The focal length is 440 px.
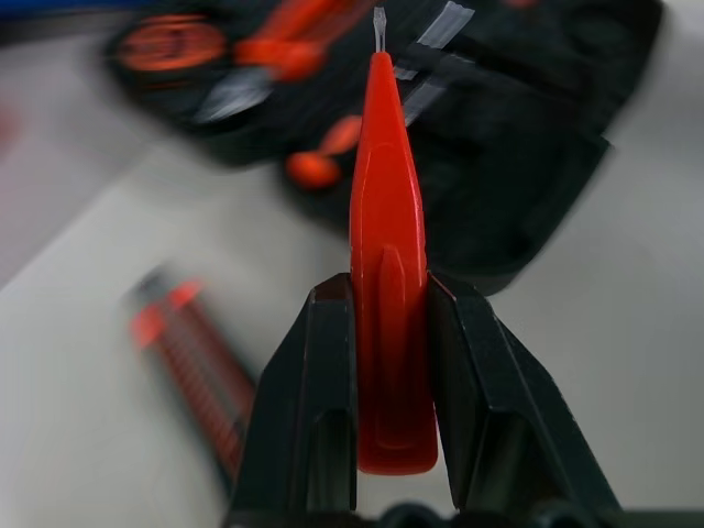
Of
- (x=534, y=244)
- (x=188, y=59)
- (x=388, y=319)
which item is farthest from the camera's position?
(x=188, y=59)

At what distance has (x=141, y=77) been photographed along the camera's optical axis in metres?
0.21

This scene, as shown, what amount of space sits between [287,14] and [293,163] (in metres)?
0.10

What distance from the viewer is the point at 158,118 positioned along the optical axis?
0.20 meters

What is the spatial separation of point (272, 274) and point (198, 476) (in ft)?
0.26

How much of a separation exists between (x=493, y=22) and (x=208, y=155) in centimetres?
17.3

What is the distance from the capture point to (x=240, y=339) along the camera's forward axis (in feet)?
0.57

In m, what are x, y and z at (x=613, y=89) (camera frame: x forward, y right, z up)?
(0.219, 0.134, 0.090)

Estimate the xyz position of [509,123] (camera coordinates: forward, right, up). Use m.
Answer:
(0.204, 0.075, 0.067)

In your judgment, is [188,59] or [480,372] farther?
[188,59]

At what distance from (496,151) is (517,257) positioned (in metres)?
0.06

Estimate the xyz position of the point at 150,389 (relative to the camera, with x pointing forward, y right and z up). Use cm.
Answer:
(16.1, -7.5, -4.6)

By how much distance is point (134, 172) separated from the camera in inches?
8.35

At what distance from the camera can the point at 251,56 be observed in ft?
0.73

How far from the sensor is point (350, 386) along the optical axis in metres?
0.06

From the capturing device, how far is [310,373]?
0.204 ft

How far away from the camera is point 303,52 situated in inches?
8.80

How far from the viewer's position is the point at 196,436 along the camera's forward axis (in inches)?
5.97

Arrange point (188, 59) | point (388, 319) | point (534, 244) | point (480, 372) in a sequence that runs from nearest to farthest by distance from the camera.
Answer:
point (480, 372), point (388, 319), point (534, 244), point (188, 59)

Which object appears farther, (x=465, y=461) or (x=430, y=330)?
(x=430, y=330)

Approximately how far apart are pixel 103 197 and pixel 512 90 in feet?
0.68

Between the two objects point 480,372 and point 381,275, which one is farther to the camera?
point 381,275

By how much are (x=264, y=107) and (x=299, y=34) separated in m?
0.05
